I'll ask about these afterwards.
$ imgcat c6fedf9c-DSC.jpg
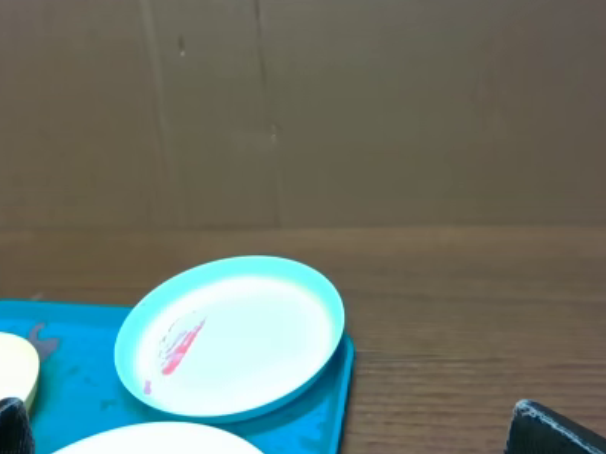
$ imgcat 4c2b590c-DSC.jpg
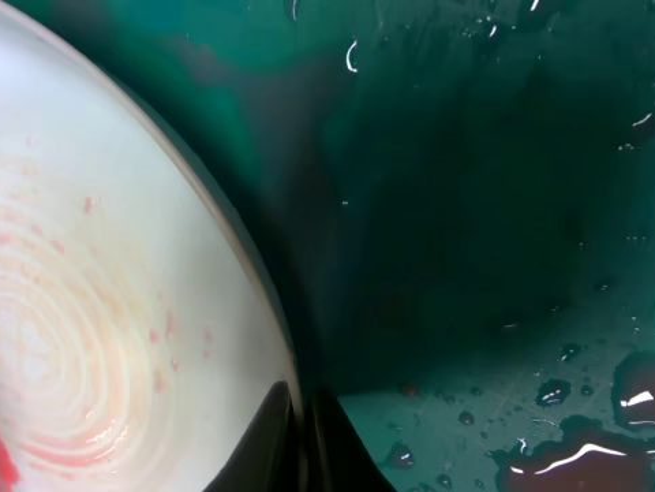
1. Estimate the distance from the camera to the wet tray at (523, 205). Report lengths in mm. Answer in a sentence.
The range from the camera to the wet tray at (523, 205) is 79 millimetres.
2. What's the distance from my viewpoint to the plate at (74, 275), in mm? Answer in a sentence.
In this image, the depth of the plate at (74, 275) is roughly 106 millimetres.
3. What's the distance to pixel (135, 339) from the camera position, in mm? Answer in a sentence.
The camera sees pixel (135, 339) at a depth of 106 millimetres.
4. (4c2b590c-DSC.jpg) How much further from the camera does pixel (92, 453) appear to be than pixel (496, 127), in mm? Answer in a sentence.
The offset in depth of pixel (92, 453) relative to pixel (496, 127) is 47 millimetres.
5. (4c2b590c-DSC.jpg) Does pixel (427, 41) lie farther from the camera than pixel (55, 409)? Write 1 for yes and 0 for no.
0
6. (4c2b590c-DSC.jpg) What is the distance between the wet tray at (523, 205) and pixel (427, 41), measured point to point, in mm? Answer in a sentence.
Measured in 3D, the distance from the wet tray at (523, 205) to pixel (427, 41) is 32 millimetres.
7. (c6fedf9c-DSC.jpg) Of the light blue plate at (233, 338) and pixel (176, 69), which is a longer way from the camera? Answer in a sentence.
When the light blue plate at (233, 338) and pixel (176, 69) are compared by camera distance, the farther is pixel (176, 69).
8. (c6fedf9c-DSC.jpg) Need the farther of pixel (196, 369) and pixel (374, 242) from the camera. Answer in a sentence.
Of pixel (196, 369) and pixel (374, 242), the more distant from the viewpoint is pixel (374, 242).
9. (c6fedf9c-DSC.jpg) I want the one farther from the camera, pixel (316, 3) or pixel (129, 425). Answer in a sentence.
Out of pixel (316, 3) and pixel (129, 425), the one further from the camera is pixel (316, 3).
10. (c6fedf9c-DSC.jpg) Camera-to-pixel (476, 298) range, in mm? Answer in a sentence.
The camera is separated from pixel (476, 298) by 464 millimetres.
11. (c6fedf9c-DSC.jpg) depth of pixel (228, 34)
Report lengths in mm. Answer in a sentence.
Relative to the camera, pixel (228, 34) sits at a depth of 582 millimetres.
